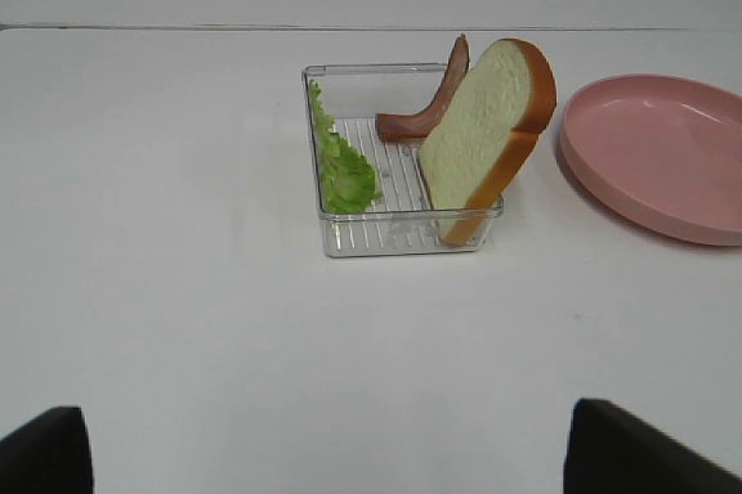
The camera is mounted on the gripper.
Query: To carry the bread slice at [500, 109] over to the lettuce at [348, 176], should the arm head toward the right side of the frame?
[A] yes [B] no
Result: B
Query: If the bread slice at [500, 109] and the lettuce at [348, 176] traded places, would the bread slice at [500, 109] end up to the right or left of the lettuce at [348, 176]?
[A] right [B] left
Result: B
